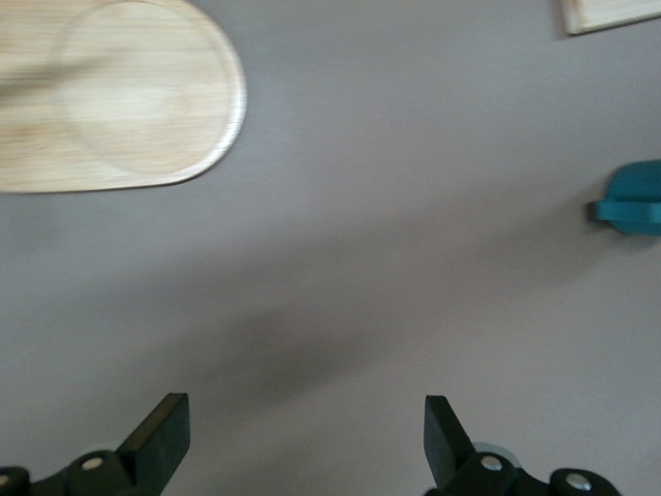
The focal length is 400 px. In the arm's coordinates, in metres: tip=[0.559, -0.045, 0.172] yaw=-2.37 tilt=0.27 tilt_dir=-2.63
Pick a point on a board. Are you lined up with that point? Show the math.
Board: at (122, 93)
Where the gripper would land: (266, 296)
Gap right in the image ≈ -0.095 m
Gap up in the image ≈ 0.158 m
Image right, in the arm's axes = (cos(yaw), sin(yaw)) = (cos(-2.37), sin(-2.37)) = (-0.717, -0.697)
Image up, in the arm's axes = (-sin(yaw), cos(yaw)) = (0.697, -0.717)
Move = gap right · image right + gap up · image up = -0.095 · (-0.717, -0.697) + 0.158 · (0.697, -0.717) = (0.178, -0.047) m
New position = tip + move = (0.559, -0.045) + (0.178, -0.047) = (0.737, -0.092) m
Length of the move = √(0.178² + (-0.047)²) = 0.184 m
Lined up (within 0.02 m)? 0.184 ≥ 0.02, so no
